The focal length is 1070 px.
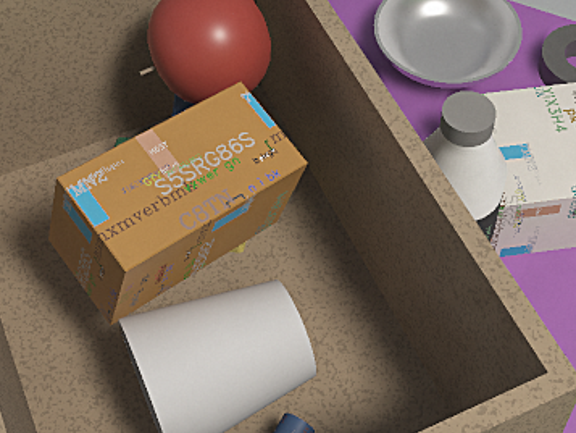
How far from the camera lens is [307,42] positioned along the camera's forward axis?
0.667 m

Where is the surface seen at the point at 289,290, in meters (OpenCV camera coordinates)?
(0.001, 0.049, 0.718)

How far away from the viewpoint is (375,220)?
66.9 centimetres

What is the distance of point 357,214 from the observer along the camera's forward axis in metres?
0.701

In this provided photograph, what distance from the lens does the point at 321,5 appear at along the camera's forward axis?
2.082 feet

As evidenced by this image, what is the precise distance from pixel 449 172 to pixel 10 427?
27.0cm

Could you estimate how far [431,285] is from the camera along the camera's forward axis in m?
0.611

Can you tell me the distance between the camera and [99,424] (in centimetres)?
66.9

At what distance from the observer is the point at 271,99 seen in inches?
31.77

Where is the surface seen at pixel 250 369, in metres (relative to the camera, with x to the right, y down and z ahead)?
(-0.021, 0.086, 0.609)

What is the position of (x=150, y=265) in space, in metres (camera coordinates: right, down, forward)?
(-0.074, 0.026, 0.581)

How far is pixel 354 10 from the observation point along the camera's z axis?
2.845 ft

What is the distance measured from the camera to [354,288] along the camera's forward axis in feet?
2.355
